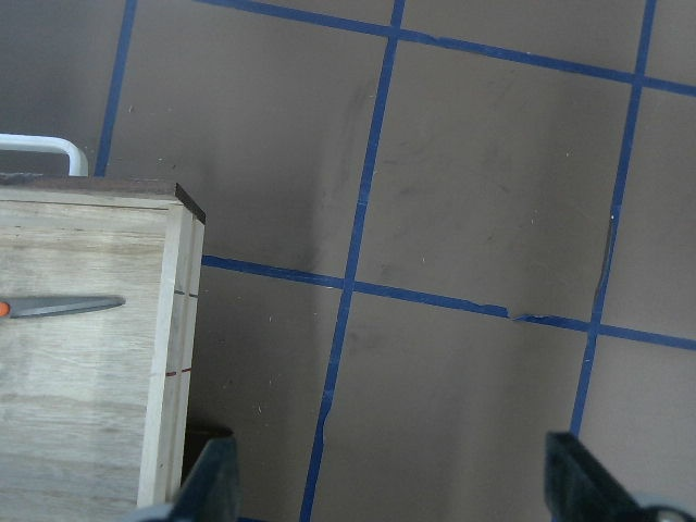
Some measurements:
Operator check: the scissors left or right of TCP? Answer: left
What forward distance along the approach axis separates the fingertips from the scissors? Answer: 7.6 inches
